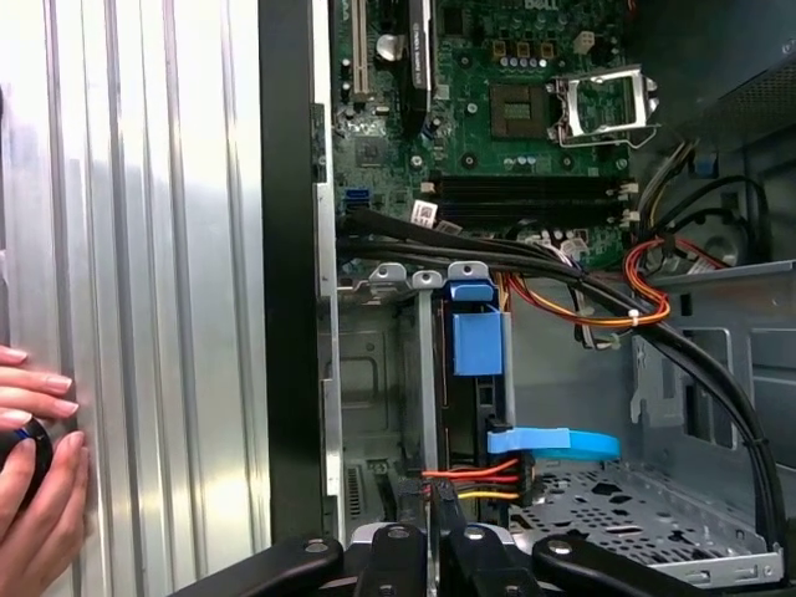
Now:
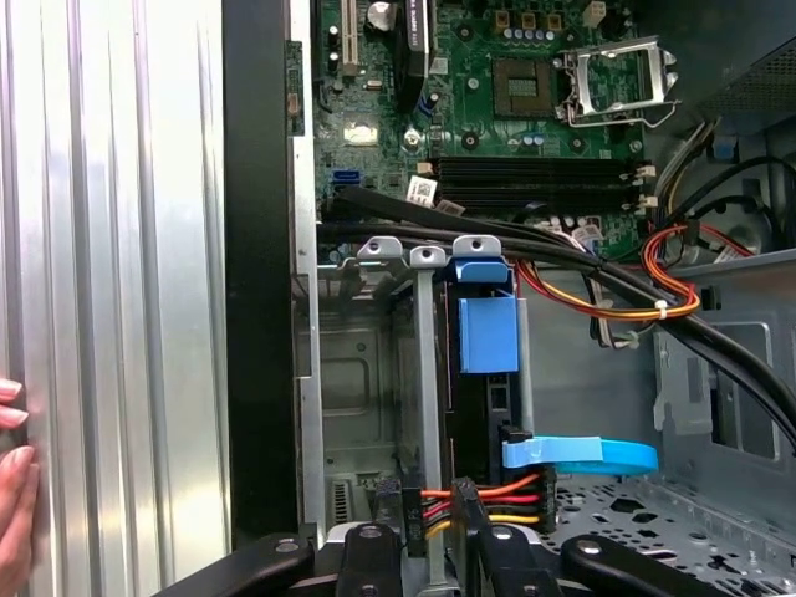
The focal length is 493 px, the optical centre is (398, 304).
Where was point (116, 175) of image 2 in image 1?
[151, 194]
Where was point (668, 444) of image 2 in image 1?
[646, 435]
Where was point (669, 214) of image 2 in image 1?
[651, 227]
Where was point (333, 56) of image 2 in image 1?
[346, 86]
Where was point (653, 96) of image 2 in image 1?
[636, 119]
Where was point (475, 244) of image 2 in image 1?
[467, 269]
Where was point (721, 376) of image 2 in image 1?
[689, 376]
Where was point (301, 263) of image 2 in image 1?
[324, 287]
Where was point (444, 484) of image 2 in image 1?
[440, 466]
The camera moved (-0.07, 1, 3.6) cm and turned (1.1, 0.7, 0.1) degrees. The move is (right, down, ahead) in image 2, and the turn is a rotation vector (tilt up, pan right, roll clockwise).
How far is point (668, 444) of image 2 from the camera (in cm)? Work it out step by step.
Same point in image 1: (646, 435)
Lens distortion: small
With the camera's turn undone = (646, 435) rotated by (-1.1, -0.7, -0.1) degrees = (640, 444)
Disparity in x = 640 - 668 = -28 px
Pixels from centre = 640 - 398 = 242 px
Depth = (focal length × move right - pixels from centre × move ahead) / disparity = (493 × (-0.07) - 242 × 3.6) / (-28) = (-34.51 - 871.2) / (-28) = -905.71 / (-28) = 32.3 cm
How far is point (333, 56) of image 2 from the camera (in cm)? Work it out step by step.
Same point in image 1: (346, 86)
Lens distortion: small
With the camera's turn undone = (346, 86) rotated by (-1.1, -0.7, -0.1) degrees = (340, 97)
Disparity in y = 97 - 56 = 41 px
Pixels from centre = 97 - 304 = -207 px
Depth = (focal length × move down - pixels from centre × move ahead) / disparity = (493 × 1 - (-207) × 3.6) / 41 = (493 - (-745.2)) / 41 = 1238.2 / 41 = 30.2 cm
